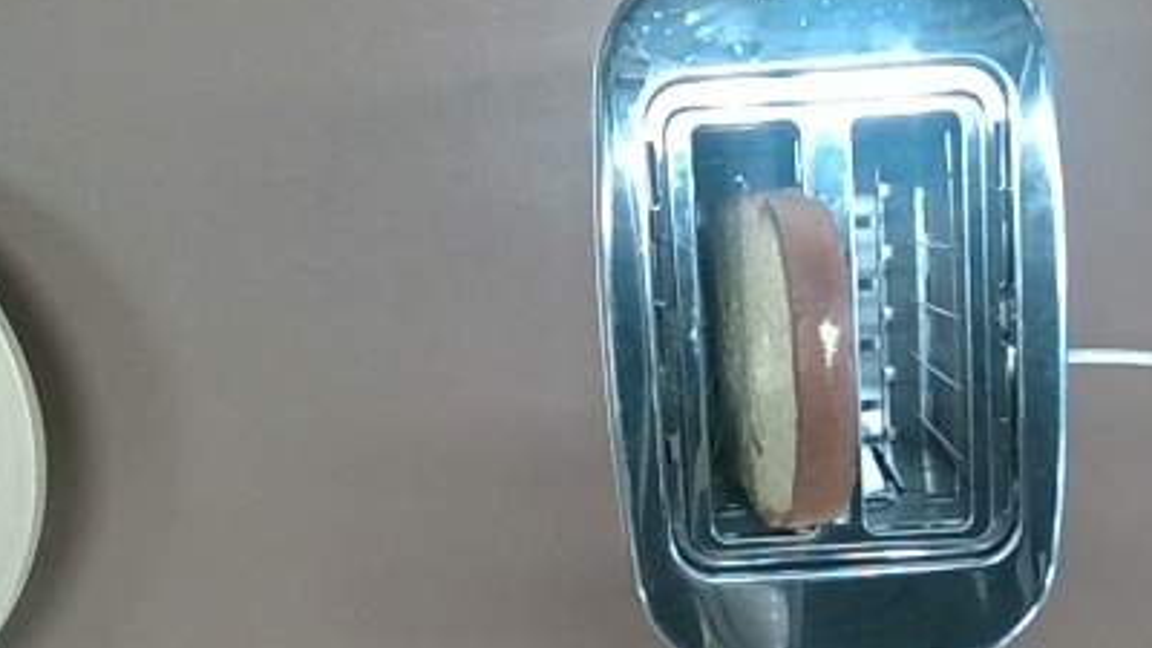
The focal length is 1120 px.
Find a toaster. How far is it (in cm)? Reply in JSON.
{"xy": [868, 76], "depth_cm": 35.8}
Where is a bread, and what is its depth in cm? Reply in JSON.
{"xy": [776, 249], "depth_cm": 32.6}
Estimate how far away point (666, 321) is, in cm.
37.5
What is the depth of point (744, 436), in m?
0.367
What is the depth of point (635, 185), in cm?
36.8
